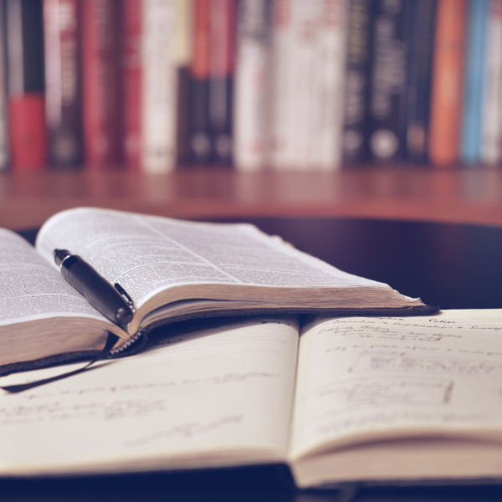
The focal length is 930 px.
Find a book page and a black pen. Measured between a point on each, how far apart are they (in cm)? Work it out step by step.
Book page: pixel (185, 253), depth ≈ 51.2 cm
Black pen: pixel (94, 287), depth ≈ 46.7 cm
Offset in the image plane ≈ 4.6 cm
Depth offset = 51.2 − 46.7 = 4.5 cm
Straight-line distance = √(offset in the image plane² + depth offset²) = √(4.6² + 4.5²) = 6.4 cm
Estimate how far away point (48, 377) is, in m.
0.423
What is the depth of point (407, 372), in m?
0.401
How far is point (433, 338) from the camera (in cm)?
44.0
